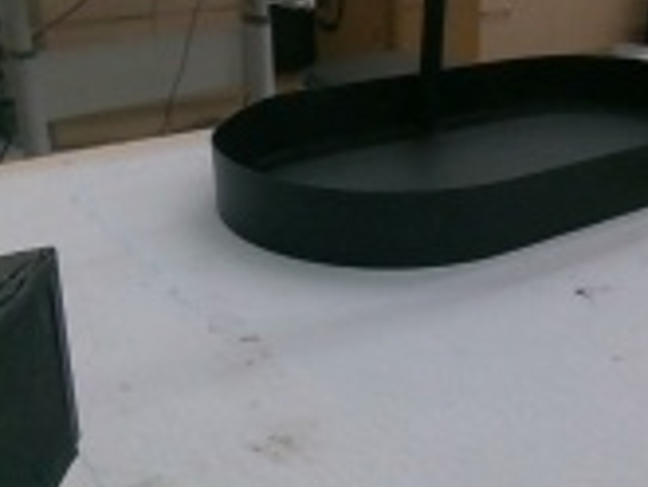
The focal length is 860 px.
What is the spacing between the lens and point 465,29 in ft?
6.468

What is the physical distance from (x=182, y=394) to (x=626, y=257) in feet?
0.619

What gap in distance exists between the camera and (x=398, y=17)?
2.050 meters

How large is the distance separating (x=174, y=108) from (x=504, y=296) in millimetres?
1798

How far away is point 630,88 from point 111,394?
0.384 m

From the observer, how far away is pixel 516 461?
0.708ft

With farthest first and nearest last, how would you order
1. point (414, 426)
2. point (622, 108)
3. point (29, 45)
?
point (29, 45) > point (622, 108) > point (414, 426)

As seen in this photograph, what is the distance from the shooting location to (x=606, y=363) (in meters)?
0.260

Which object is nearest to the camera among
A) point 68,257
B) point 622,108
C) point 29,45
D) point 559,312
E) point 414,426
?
point 414,426

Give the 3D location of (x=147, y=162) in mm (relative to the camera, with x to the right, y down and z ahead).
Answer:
(-91, -42, 455)

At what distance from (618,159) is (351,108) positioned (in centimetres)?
15.8

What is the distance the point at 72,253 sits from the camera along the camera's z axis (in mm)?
347

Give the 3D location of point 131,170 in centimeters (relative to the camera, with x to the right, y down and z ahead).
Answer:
(-9.7, -3.7, 44.7)

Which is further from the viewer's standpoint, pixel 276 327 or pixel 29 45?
pixel 29 45

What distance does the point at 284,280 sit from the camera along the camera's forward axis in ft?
1.052

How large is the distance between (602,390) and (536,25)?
2.421 meters

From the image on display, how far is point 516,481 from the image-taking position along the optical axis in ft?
0.683

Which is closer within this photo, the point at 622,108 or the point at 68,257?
the point at 68,257

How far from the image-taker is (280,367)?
262 millimetres

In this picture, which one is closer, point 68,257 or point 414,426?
point 414,426

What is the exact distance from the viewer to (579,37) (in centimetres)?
257.5

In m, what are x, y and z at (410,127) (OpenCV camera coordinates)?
(0.049, -0.064, 0.473)

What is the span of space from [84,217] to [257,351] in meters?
0.148
